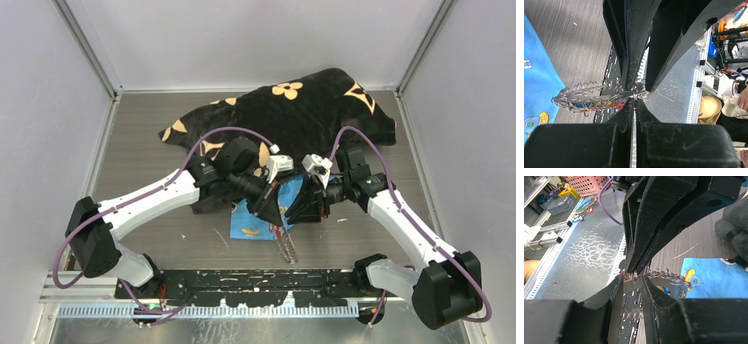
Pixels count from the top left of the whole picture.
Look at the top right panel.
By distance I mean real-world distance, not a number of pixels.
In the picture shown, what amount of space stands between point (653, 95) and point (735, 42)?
3.922 m

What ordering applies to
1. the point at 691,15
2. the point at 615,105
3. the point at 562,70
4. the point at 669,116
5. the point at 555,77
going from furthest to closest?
the point at 669,116 → the point at 562,70 → the point at 555,77 → the point at 615,105 → the point at 691,15

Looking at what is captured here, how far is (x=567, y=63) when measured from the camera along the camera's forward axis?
28.5cm

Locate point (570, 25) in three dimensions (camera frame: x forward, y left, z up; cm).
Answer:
(28.5, 13.6, 12.4)

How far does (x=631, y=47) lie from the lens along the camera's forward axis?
92 millimetres

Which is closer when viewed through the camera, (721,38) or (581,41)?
(581,41)

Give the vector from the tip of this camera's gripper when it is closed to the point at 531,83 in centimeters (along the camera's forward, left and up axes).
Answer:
(8.5, 17.8, 1.9)

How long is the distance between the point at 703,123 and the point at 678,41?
0.934 meters

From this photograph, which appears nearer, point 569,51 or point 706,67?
point 569,51

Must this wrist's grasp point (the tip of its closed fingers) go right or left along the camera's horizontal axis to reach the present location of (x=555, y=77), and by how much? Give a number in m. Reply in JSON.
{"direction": "left", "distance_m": 0.150}

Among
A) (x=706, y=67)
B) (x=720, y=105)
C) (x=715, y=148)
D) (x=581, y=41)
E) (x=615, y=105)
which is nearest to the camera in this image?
(x=715, y=148)

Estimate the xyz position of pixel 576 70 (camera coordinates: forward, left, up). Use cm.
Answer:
(29.8, 12.9, 3.0)

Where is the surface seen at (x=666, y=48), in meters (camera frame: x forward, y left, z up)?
(0.107, -0.024, 0.028)

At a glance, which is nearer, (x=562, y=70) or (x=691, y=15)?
(x=691, y=15)

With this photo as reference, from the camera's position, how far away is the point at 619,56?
0.130 m

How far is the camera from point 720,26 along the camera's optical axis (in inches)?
120.06

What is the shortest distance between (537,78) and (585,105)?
0.156 m

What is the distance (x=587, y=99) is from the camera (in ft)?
0.479

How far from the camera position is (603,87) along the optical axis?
0.342 m

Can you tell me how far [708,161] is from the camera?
0.096ft

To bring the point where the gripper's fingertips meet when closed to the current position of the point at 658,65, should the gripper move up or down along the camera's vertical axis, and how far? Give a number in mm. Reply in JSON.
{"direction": "up", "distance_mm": 34}

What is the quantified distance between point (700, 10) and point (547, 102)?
27.5 centimetres

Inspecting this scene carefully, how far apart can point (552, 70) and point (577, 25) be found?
112 mm

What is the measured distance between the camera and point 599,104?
15.0 cm

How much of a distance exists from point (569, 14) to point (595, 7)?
2.59 inches

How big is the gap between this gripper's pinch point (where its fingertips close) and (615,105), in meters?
0.022

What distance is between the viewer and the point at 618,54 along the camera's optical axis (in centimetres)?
12.9
